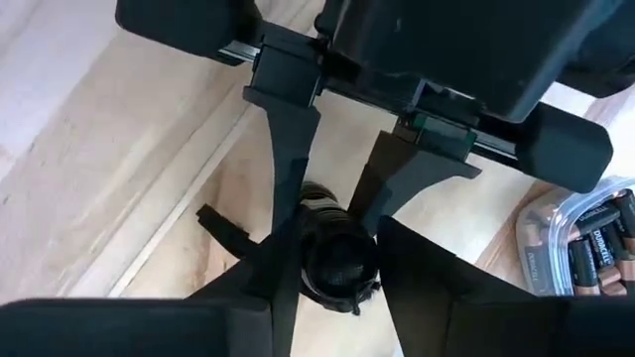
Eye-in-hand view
Give an estimate of the distance between the surface at column 219, row 216 and the surface at column 410, row 135. Report lengths in millimeters. No need to be exact. Digits only.
126
Give an estimate of the distance between the surface at column 54, row 243 and the surface at column 97, row 100. Report lengths in millimeters. No need to be exact. Digits only.
91
Give an estimate of the distance between the surface at column 374, row 260 and the surface at column 330, row 132. Report lengths in millimeters. No need to be exact. Digits only.
125
Tell me: the surface at column 54, row 243 or the surface at column 374, row 260, which is nearer the camera?
surface at column 374, row 260
